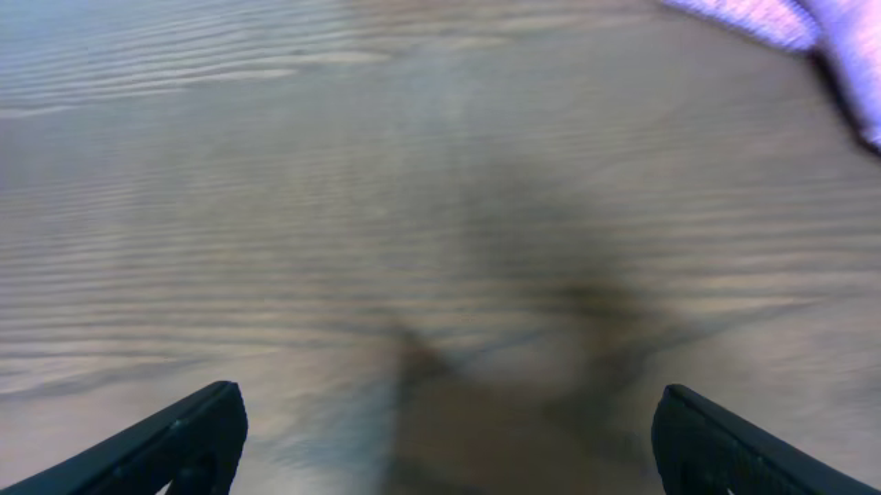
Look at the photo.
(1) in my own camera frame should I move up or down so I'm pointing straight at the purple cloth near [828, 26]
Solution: up
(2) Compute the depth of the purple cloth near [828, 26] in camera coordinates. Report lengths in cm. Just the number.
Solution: 21.8
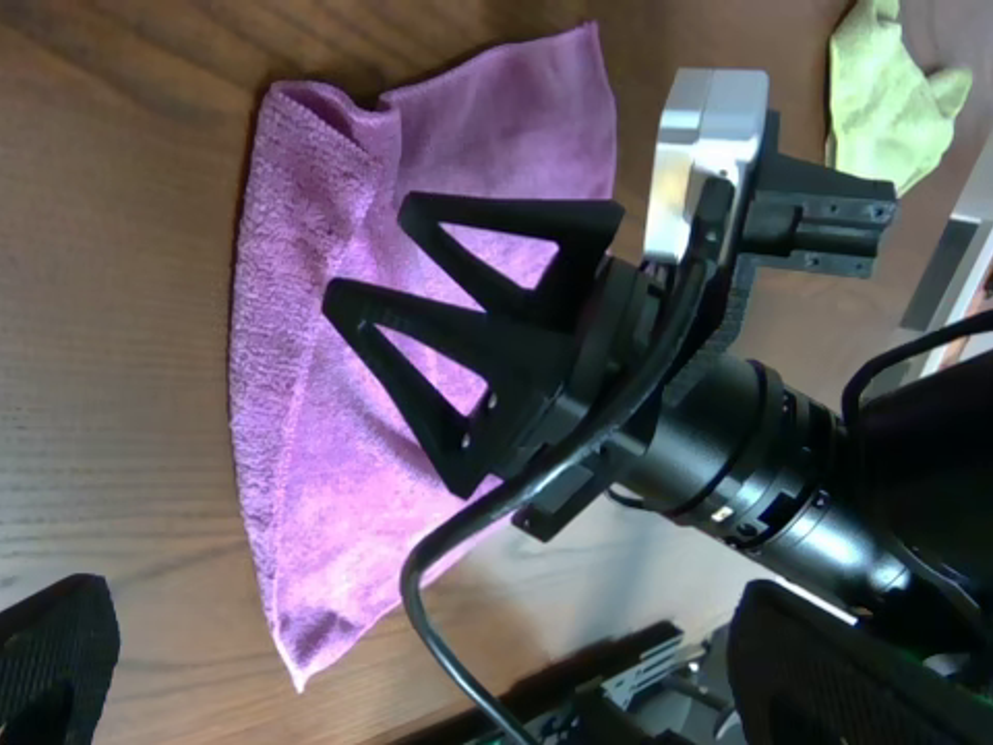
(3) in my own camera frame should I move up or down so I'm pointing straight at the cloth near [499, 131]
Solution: up
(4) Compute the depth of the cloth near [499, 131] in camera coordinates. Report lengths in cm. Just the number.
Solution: 32.7
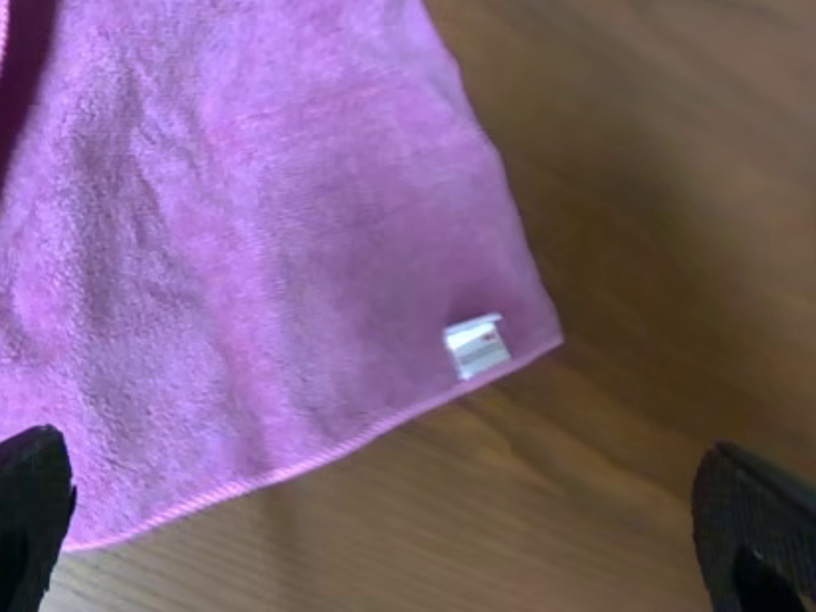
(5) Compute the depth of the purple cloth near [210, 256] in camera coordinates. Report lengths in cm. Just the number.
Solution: 24.8
